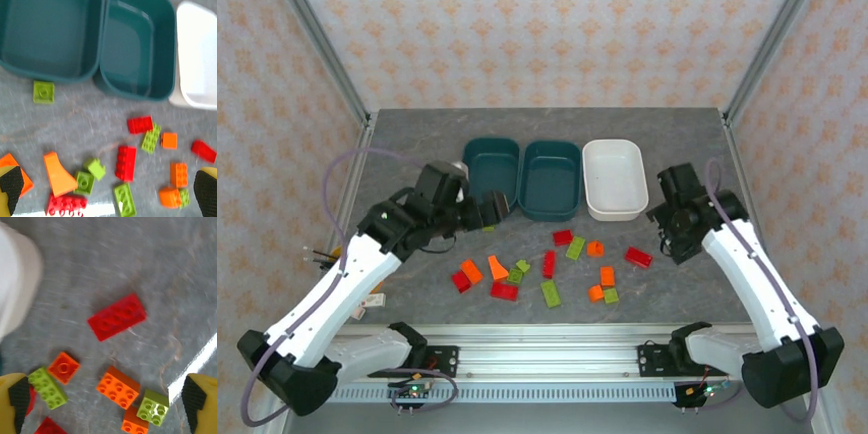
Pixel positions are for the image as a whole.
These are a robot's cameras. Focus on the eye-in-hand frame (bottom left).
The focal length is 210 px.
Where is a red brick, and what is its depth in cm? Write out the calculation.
Position in the image: (117, 316)
Opposite edges: (93, 331), (142, 304)
Span in pixels = sqrt((142 - 93)^2 + (331 - 304)^2) = 56 px
Physical span: about 6.7 cm
Depth = focal length * physical span / span in pixels = 210 * 6.7 / 56 = 25.1 cm
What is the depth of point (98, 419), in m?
0.31
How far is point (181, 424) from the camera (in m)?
0.27
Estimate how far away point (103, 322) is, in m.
0.25
